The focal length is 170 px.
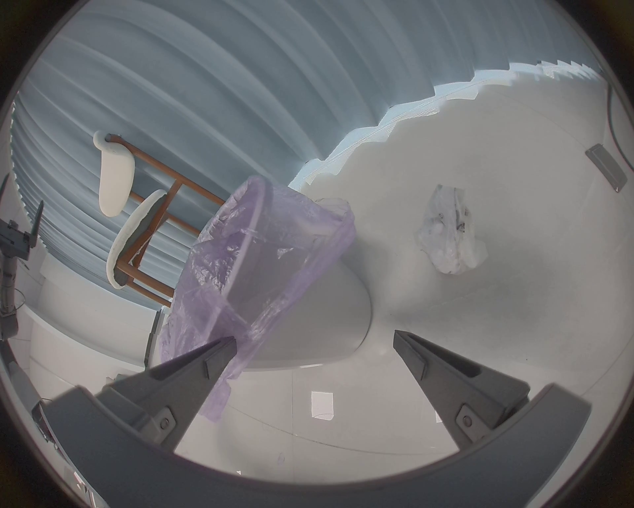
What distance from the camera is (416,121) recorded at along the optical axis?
0.402 metres

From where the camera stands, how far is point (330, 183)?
1.753 ft

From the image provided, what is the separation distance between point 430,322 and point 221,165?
31.01 inches

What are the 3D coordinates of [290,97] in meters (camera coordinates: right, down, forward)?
(-0.081, -0.477, 0.405)

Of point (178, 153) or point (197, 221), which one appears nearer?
point (178, 153)

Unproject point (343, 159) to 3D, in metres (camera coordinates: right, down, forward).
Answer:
(0.094, -0.329, 0.548)

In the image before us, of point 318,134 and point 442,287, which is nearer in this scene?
point 442,287

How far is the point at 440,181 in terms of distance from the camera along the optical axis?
283 mm

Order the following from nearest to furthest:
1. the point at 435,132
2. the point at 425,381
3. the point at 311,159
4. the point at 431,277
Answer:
the point at 425,381 → the point at 431,277 → the point at 435,132 → the point at 311,159

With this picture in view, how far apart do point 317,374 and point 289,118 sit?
66.9 centimetres

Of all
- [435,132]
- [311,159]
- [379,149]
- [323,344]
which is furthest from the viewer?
[311,159]

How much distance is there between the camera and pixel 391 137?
1.462 feet

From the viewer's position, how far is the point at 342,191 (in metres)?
0.472

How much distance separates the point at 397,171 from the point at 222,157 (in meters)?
0.620

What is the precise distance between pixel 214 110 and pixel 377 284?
2.268ft

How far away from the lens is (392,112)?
0.437m

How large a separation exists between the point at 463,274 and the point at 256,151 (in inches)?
26.37

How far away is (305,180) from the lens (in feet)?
2.160

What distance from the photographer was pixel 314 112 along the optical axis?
465 mm

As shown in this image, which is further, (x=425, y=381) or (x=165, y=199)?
(x=165, y=199)

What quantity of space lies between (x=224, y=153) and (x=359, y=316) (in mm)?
709

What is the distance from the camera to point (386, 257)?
0.986 feet

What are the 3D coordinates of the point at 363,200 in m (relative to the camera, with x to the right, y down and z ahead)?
(0.116, -0.131, 0.402)
